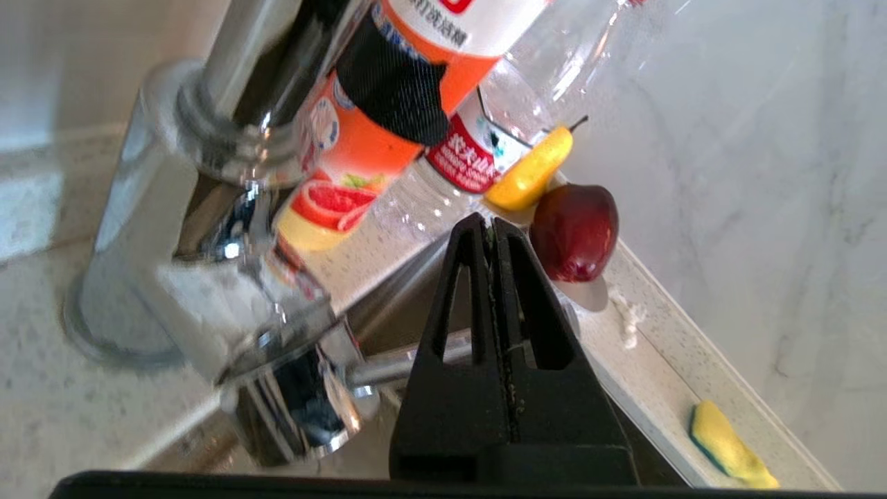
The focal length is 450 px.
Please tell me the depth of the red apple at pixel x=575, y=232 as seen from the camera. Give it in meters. Depth: 0.37 meters.
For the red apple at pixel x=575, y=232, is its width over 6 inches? no
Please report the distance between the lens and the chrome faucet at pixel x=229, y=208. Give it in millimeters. Estimated at 115 millimeters.
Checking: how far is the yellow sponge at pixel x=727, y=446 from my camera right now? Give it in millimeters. About 389 millimeters from the camera.
